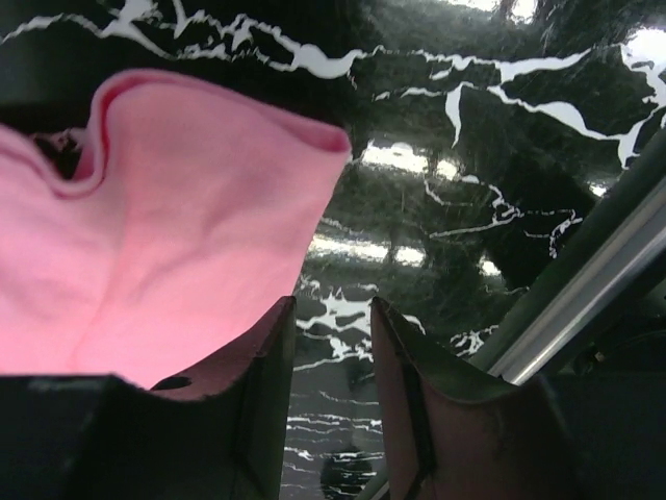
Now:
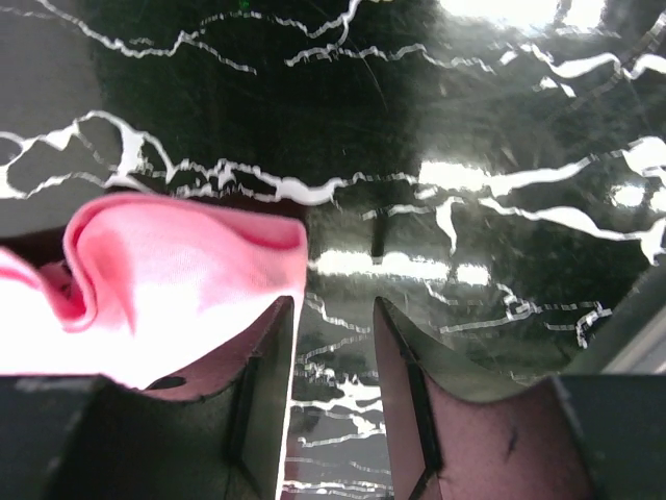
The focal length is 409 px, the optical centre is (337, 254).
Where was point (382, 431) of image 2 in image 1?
[356, 356]
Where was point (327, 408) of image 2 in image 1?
[306, 327]
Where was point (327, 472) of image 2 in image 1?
[294, 404]
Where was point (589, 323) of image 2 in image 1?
[562, 231]
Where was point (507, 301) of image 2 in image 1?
[495, 204]
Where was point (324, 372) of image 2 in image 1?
[309, 283]
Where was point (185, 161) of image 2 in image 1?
[200, 13]
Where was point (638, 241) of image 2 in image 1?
[616, 142]
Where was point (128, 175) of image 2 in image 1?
[131, 23]
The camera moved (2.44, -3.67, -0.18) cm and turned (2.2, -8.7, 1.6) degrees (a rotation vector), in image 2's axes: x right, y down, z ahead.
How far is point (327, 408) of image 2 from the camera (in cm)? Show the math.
Match in image 1: (306, 327)
Lens distortion: small
Without the rotation = (306, 327) rotated by (-2.2, 8.7, -1.6) degrees = (371, 343)
Parallax in y = 343 - 408 = -65 px
Pixels from centre = 343 - 254 = 89 px
Depth = (focal length * move down - pixels from centre * move ahead) / parallax = (409 * (-3.67) - 89 * (-0.18)) / (-65) = (-1501.03 - (-16.02)) / (-65) = -1485.01 / (-65) = 22.8 cm
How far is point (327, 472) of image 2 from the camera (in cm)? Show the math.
Match in image 1: (294, 404)
Lens distortion: small
Without the rotation = (294, 404) rotated by (-2.2, 8.7, -1.6) degrees = (361, 422)
Parallax in y = 422 - 472 = -50 px
Pixels from centre = 422 - 254 = 168 px
Depth = (focal length * move down - pixels from centre * move ahead) / parallax = (409 * (-3.67) - 168 * (-0.18)) / (-50) = (-1501.03 - (-30.24)) / (-50) = -1470.79 / (-50) = 29.4 cm
